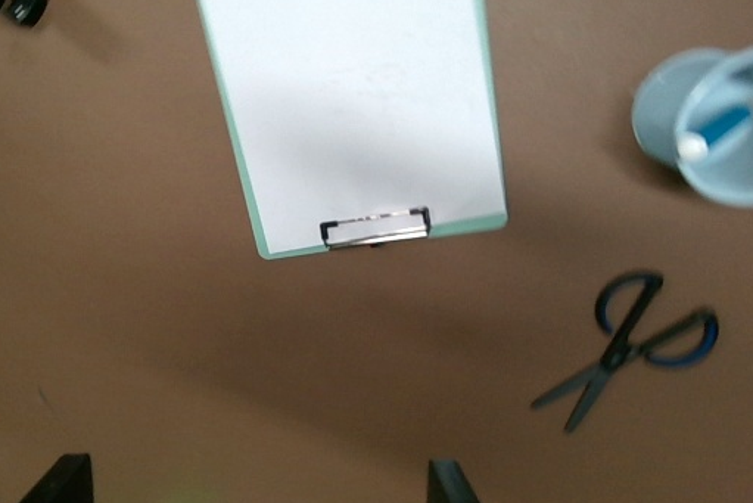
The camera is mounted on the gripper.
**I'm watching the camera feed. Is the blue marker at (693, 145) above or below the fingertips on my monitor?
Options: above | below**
above

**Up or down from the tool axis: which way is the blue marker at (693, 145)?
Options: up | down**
up

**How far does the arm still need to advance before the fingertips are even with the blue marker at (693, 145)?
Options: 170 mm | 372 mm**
170 mm

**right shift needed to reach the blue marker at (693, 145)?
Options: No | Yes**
Yes

